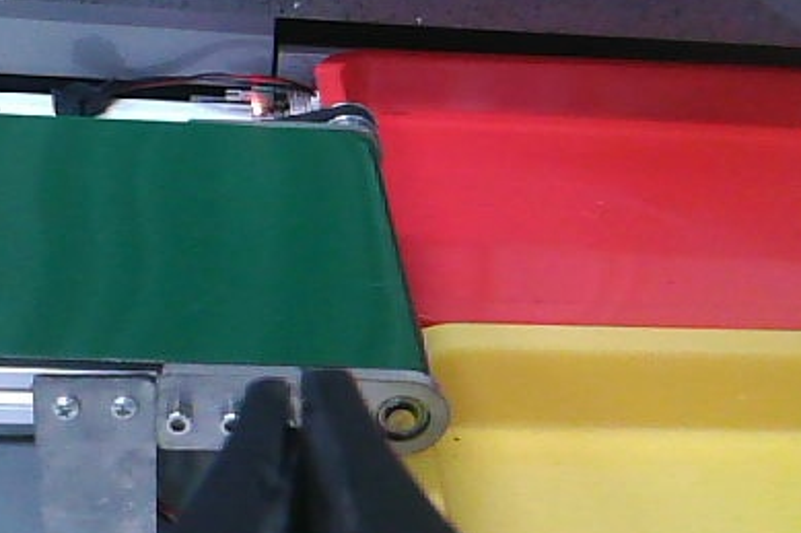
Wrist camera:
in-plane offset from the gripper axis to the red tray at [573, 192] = Right 146 mm and down 121 mm.
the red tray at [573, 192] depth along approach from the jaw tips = 393 mm.
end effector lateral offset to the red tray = Right 146 mm.
